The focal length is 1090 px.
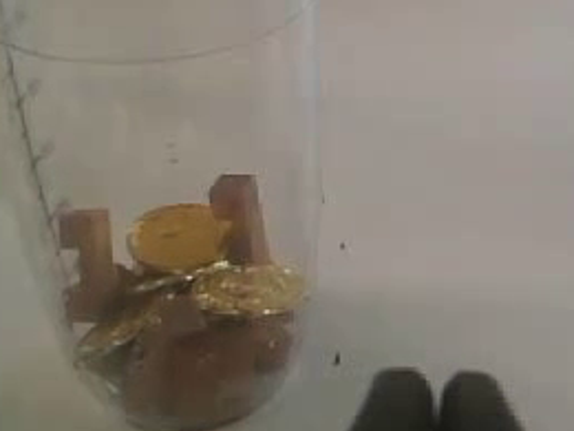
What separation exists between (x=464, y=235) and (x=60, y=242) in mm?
175

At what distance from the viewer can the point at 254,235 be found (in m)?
0.295

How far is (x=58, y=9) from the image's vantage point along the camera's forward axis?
245 millimetres

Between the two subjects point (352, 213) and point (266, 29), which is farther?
point (352, 213)

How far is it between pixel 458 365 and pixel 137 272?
0.121 meters

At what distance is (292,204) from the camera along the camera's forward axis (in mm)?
302

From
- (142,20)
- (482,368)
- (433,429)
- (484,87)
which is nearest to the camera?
(433,429)

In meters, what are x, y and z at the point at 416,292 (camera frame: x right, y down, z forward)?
(0.046, 0.028, 0.389)

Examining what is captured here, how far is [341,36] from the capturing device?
1.801 ft

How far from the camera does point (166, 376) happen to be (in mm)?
317

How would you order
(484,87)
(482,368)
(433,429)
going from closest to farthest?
(433,429), (482,368), (484,87)

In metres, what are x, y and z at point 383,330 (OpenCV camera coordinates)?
(0.033, 0.040, 0.374)

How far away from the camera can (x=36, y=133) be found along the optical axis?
0.890 ft

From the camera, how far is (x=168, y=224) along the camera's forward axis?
0.285 meters

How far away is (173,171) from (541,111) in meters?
0.256

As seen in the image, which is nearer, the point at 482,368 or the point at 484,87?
the point at 482,368

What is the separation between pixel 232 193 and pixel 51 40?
6.0cm

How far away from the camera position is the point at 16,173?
28.7 centimetres

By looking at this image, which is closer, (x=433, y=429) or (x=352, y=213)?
(x=433, y=429)

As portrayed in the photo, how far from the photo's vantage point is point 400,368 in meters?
0.359

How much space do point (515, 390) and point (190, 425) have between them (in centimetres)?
10.3

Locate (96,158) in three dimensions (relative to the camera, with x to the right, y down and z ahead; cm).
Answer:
(-4.6, -1.4, 27.2)

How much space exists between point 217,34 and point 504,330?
6.65 inches
